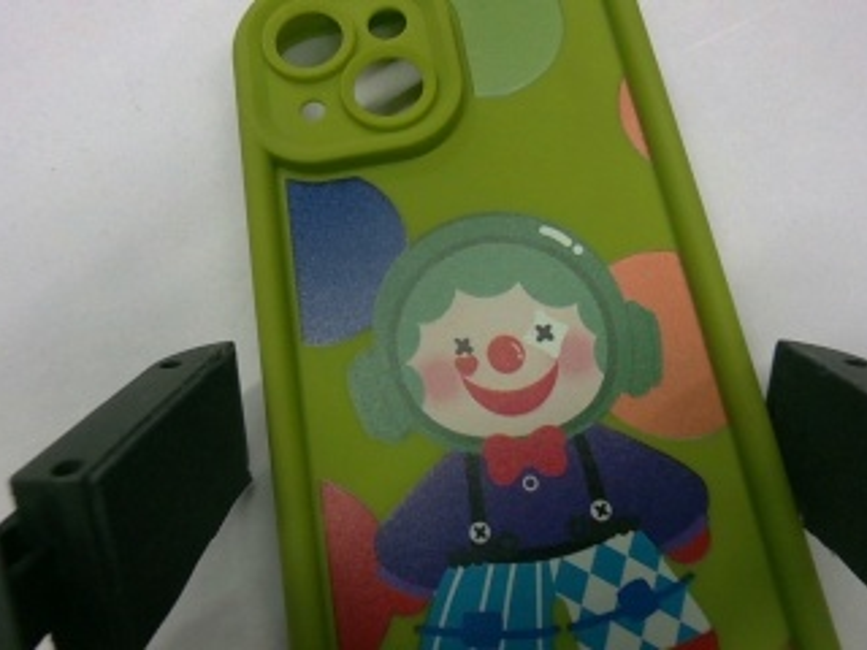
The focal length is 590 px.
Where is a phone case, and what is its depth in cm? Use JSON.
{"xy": [535, 499], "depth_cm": 9.1}
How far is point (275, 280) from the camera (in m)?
0.100
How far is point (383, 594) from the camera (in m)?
0.089
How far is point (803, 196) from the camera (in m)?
0.111
